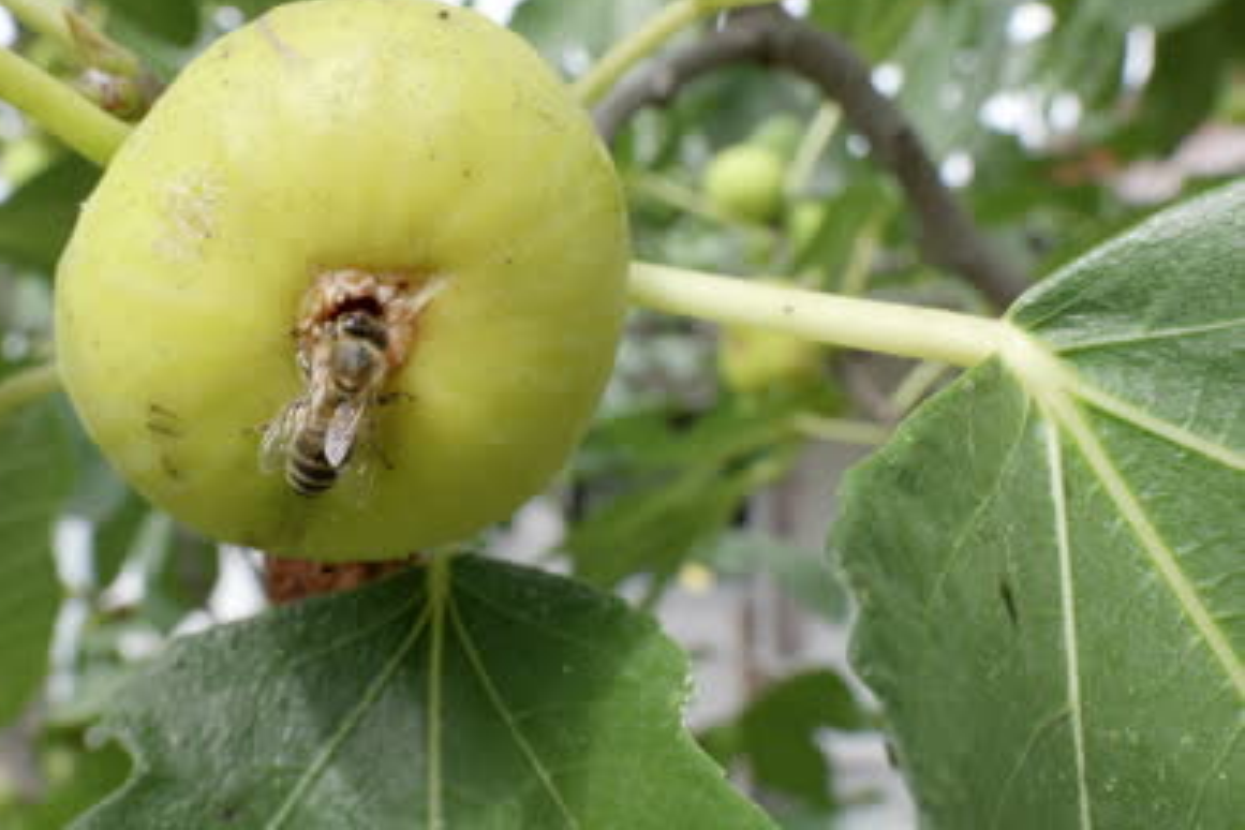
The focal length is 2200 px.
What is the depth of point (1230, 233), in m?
0.164
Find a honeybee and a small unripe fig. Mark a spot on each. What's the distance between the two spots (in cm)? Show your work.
Honeybee: at (329, 403), depth ≈ 14.5 cm
Small unripe fig: at (349, 281), depth ≈ 14.9 cm
Gap across the image ≈ 0.8 cm
Depth gap = 14.9 - 14.5 = 0.4 cm
Distance = sqrt(gap across the image^2 + depth gap^2) = sqrt(0.8^2 + 0.4^2) = 0.9 cm
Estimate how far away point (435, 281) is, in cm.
14.9
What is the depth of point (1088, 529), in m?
0.163
